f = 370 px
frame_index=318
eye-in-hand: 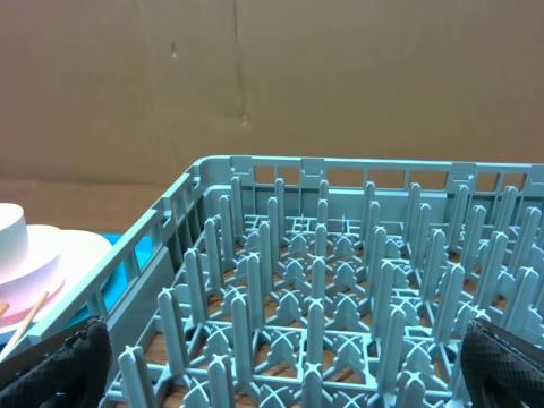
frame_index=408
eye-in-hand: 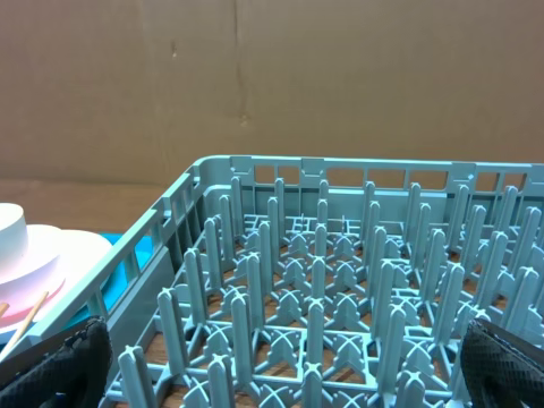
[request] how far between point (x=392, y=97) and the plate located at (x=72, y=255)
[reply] ~480 mm
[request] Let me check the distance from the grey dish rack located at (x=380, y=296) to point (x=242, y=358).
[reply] ~119 mm
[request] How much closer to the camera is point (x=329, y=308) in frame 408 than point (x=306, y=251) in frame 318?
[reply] 77 mm
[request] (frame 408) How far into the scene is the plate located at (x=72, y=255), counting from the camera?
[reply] ~427 mm
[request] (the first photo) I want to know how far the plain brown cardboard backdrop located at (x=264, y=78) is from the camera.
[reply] ~566 mm
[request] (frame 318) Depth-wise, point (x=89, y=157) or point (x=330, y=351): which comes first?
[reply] point (x=330, y=351)
